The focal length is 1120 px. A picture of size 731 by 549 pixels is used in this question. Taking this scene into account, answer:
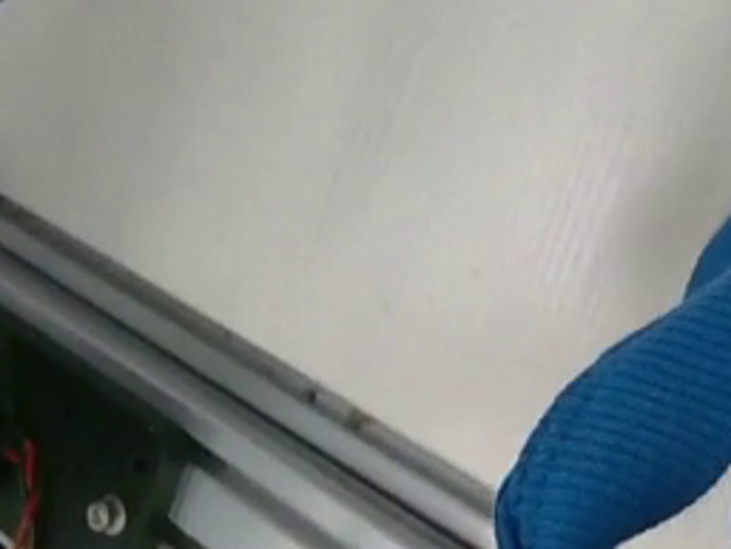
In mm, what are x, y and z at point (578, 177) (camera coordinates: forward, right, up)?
(303, 58, 26)

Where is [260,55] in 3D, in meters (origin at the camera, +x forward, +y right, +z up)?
(0.383, -0.032, 0.069)

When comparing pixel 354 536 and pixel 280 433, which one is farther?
pixel 280 433

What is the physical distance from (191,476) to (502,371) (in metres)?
0.13

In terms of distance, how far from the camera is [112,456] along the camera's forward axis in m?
0.40

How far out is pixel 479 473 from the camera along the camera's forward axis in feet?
1.03

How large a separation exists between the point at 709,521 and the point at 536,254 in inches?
3.46

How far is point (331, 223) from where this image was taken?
0.36 metres

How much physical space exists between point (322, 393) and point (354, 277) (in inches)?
1.49

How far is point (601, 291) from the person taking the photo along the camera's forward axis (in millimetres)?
294

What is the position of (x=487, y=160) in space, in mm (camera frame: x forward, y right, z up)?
(322, 35, 32)

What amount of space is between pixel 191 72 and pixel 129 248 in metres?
0.07

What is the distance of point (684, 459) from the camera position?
4.77 inches

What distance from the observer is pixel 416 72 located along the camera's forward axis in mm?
342

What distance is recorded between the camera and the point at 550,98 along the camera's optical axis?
0.31m

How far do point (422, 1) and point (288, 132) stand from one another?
61mm

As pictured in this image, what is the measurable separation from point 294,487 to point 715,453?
0.25 meters

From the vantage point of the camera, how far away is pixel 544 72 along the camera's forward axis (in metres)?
0.31

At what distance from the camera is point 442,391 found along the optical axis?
0.33 metres
